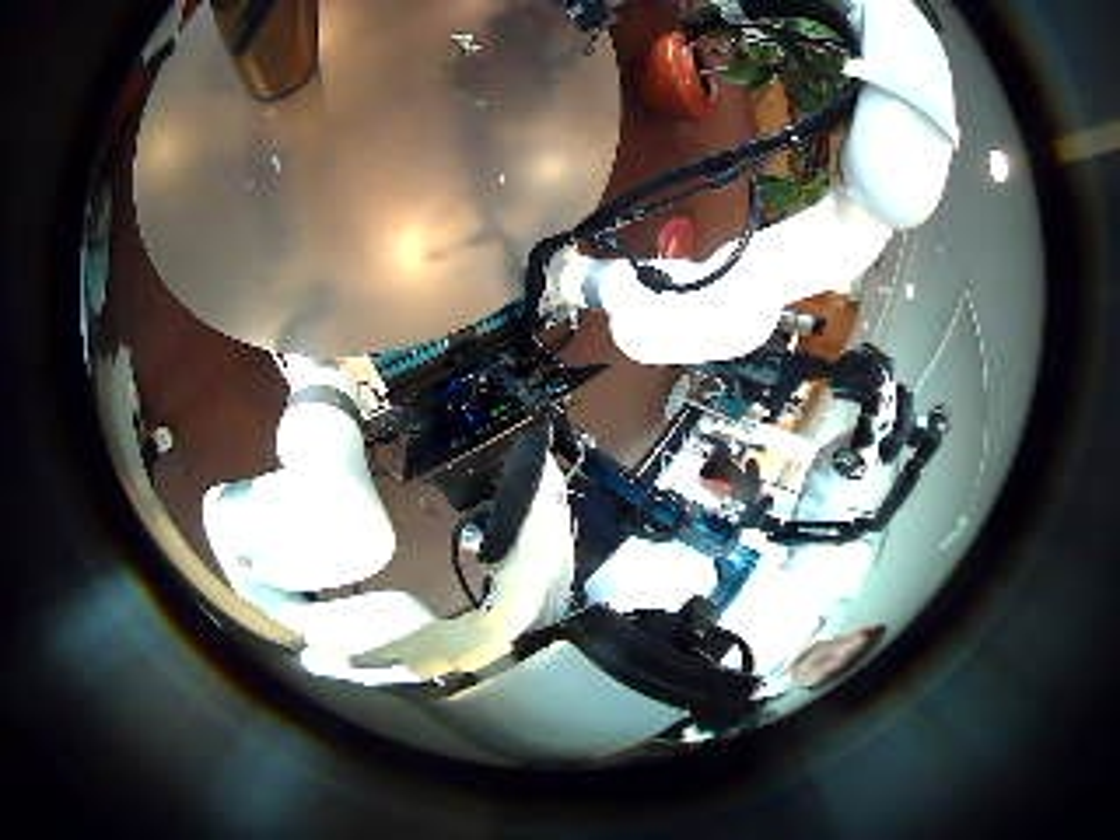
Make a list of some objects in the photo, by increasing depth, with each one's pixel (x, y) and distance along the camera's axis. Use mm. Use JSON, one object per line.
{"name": "black electronic device", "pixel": [460, 400], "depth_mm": 424}
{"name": "red plant pot", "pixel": [670, 85], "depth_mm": 1387}

